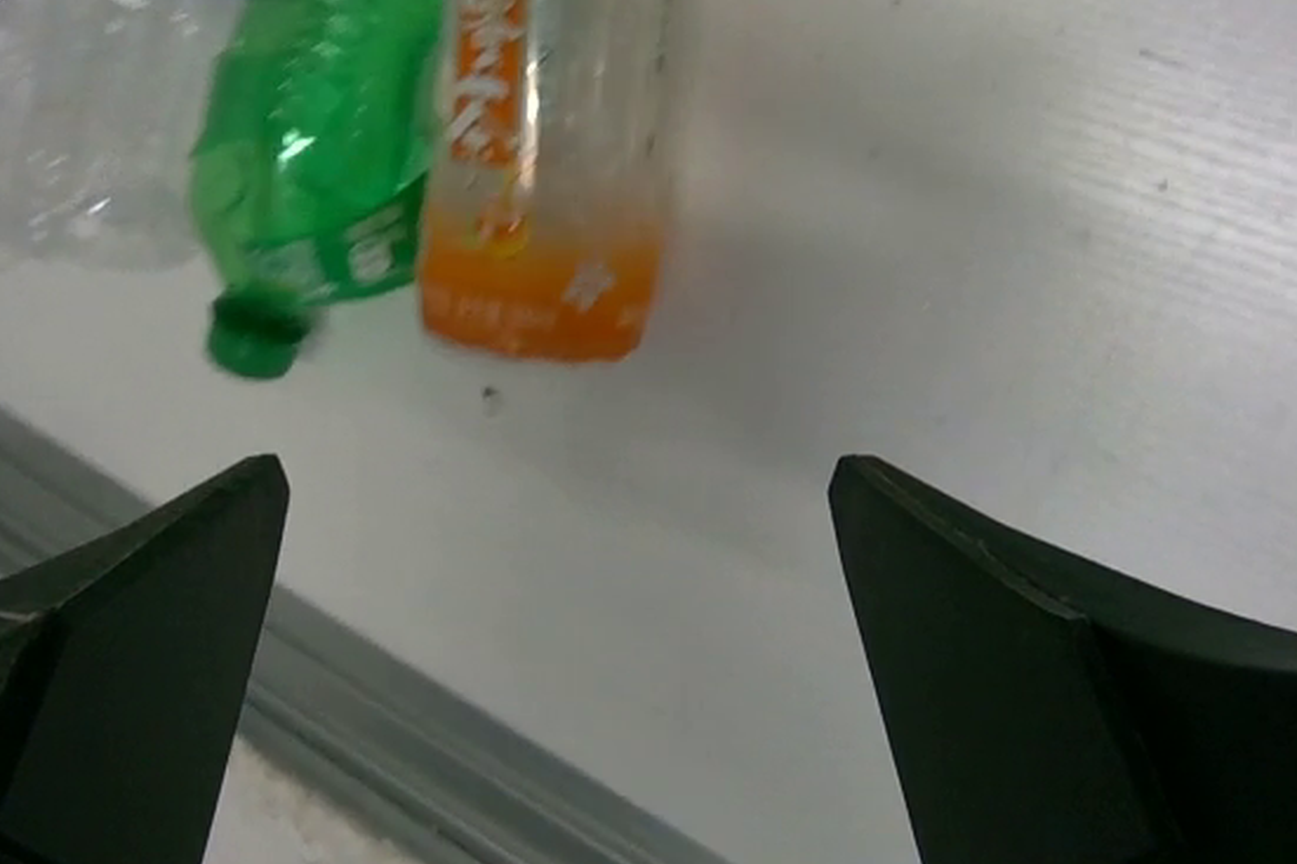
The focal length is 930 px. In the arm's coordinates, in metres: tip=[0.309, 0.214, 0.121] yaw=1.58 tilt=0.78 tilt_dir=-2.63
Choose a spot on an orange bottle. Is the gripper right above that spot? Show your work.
Orange bottle: at (544, 67)
Spot straight below the gripper: (755, 337)
Error right in the picture ~ -0.035 m
Error up in the picture ~ 0.072 m
Picture right, in the arm's axes = (cos(yaw), sin(yaw)) = (cos(1.58), sin(1.58)) = (-0.009, 1.000)
Picture up, in the arm's axes = (-sin(yaw), cos(yaw)) = (-1.000, -0.009)
Move = error right * picture right + error up * picture up = -0.035 * (-0.009, 1.000) + 0.072 * (-1.000, -0.009) = (-0.072, -0.036) m
Target = tip + move = (0.309, 0.214) + (-0.072, -0.036) = (0.237, 0.178) m
Distance to move = sqrt((-0.072)**2 + (-0.036)**2) = 0.080 m
Lined up (within 0.02 m)? 0.080 >= 0.02, so no
